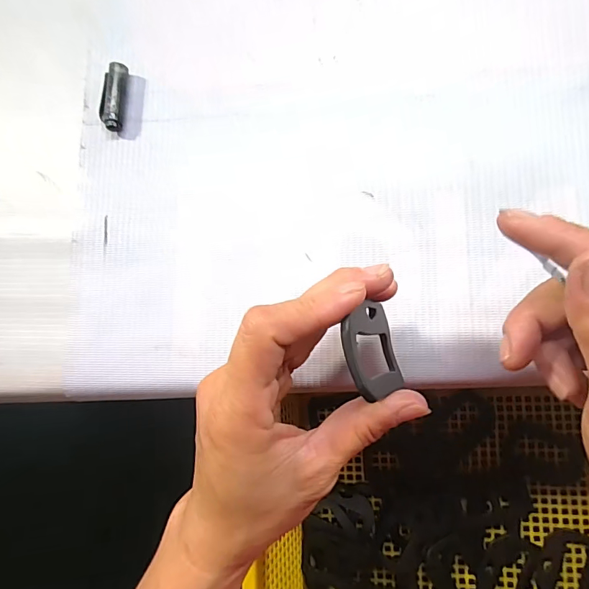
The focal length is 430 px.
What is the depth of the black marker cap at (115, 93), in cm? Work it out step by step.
Endpoints: (118, 62), (109, 131)
Actual size ≈ 4.2 cm
Size in the image = √((118 - 109)² + (131 - 62)²) = 70 px
Depth = focal length × actual size / size in the image = 430 × 4.2 / 70 = 25.8 cm
